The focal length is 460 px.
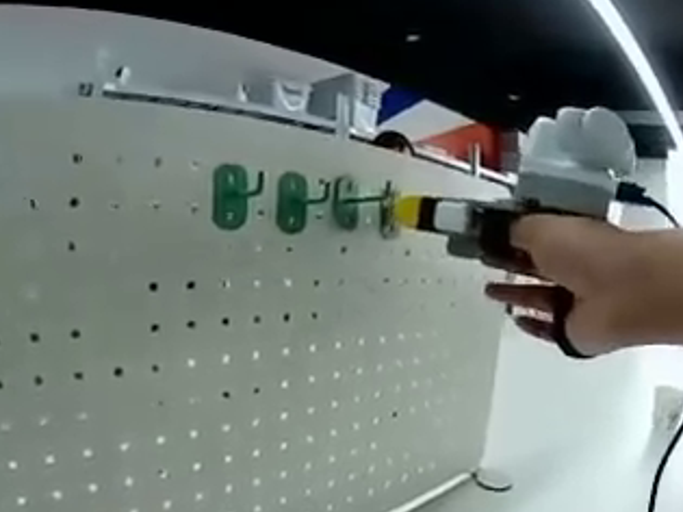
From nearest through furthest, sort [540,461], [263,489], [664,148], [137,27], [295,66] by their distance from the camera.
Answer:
1. [263,489]
2. [540,461]
3. [137,27]
4. [295,66]
5. [664,148]

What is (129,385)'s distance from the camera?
25.7cm

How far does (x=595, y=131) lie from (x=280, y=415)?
0.302 metres

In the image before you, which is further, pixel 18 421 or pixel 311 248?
pixel 311 248

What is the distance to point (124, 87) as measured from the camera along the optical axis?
1.986 m

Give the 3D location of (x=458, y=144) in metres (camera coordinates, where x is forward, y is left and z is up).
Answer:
(4.756, -1.251, 1.229)

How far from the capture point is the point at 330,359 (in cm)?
36.5

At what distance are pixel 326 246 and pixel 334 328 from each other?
2.64 inches

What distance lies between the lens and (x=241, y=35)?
3020 millimetres

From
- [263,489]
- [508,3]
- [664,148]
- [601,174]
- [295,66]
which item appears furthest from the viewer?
[664,148]

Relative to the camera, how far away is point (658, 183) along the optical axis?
14.962ft

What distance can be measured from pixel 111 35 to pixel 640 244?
3018mm

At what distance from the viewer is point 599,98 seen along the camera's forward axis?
4.025 metres

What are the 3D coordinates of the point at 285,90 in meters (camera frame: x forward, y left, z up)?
(2.776, 0.346, 1.063)

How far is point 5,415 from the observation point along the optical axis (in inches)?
8.00

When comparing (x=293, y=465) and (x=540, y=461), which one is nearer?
(x=293, y=465)

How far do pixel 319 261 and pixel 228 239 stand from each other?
0.260 feet

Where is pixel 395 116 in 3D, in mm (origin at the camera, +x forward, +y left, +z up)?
(4169, -506, 1325)

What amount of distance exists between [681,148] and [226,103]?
4860mm

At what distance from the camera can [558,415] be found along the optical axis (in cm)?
76.9

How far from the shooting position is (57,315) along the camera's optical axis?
0.748 ft

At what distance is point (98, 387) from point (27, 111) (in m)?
0.172
